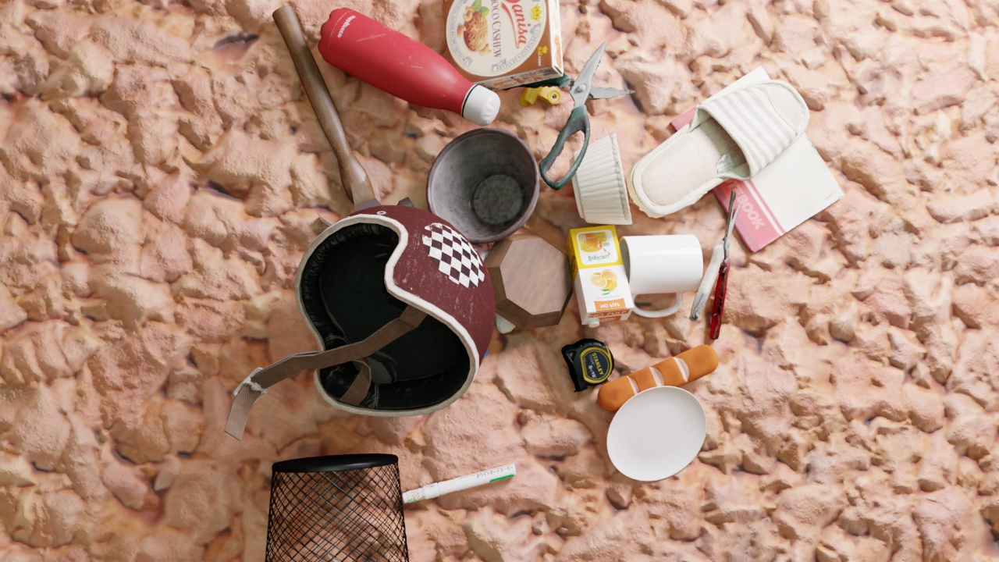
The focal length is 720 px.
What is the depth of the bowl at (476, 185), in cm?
89.4
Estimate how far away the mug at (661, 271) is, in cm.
91.9
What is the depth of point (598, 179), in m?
0.869
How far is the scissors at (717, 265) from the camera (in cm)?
90.6
